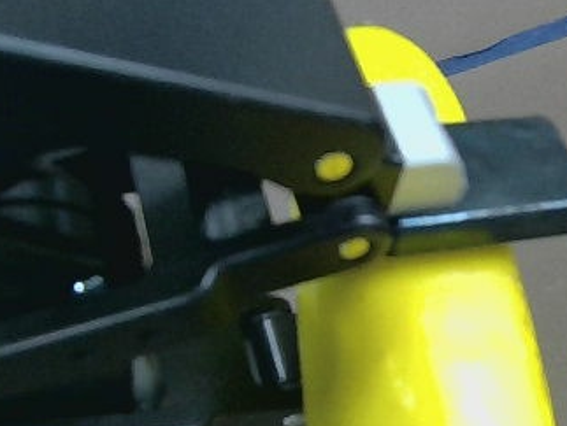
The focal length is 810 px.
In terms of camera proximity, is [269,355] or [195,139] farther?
[269,355]

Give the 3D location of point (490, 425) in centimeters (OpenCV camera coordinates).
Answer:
(3.0, 3.1, 11.4)

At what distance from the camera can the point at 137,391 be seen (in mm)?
142

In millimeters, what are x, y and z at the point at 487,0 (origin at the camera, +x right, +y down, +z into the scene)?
(102, -106, 405)

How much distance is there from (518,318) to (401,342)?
0.02 m

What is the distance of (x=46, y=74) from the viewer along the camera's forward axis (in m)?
0.09

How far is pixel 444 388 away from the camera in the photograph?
0.381 feet

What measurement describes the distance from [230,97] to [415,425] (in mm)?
54

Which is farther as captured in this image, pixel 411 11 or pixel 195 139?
pixel 411 11

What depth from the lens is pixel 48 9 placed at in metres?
0.09

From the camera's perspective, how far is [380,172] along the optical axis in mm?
115

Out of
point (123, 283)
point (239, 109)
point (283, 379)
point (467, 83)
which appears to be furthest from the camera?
point (467, 83)

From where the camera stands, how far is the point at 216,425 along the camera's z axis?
0.14 m

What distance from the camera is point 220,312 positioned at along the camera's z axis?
4.76 inches

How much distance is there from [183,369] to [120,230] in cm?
3.4

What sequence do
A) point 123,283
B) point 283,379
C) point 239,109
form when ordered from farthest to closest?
point 283,379 > point 123,283 > point 239,109

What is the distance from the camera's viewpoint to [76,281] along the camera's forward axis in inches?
4.63

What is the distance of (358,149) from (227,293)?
0.03 metres

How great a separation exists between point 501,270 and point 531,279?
0.803 ft

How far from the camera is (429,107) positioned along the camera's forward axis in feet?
0.41

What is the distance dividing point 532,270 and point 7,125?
11.99 inches

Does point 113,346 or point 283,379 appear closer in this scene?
point 113,346

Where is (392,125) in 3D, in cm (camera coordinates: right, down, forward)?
(1.6, -1.3, 12.0)
